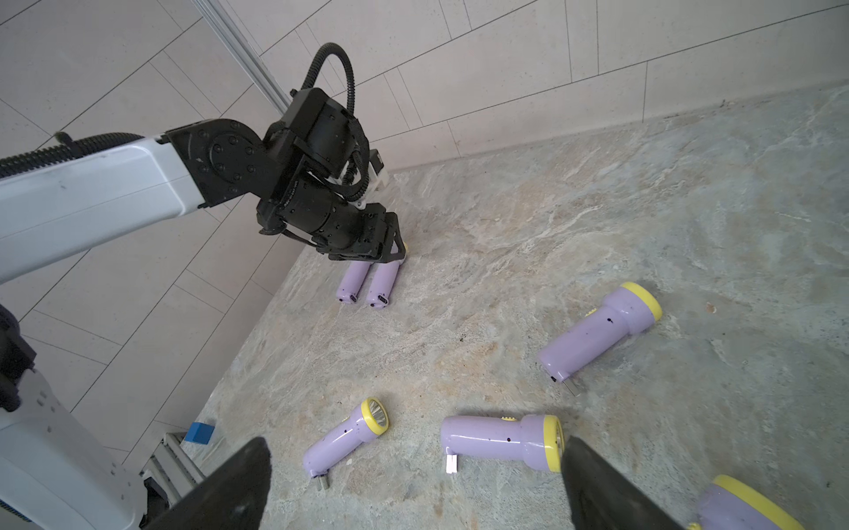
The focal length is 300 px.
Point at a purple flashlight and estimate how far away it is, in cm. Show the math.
Position in the image: (364, 425)
Opposite edges: (308, 476), (382, 406)
Size in pixels = √((382 − 308)² + (476 − 406)²) = 102 px
True size ≈ 13.2 cm
Depth = focal length × true size / size in pixels = 300 × 13.2 / 102 = 38.8 cm
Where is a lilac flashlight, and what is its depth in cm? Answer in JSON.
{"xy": [629, 312], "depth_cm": 30.0}
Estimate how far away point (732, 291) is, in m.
0.301
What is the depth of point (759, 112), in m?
0.387
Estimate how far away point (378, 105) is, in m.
0.661
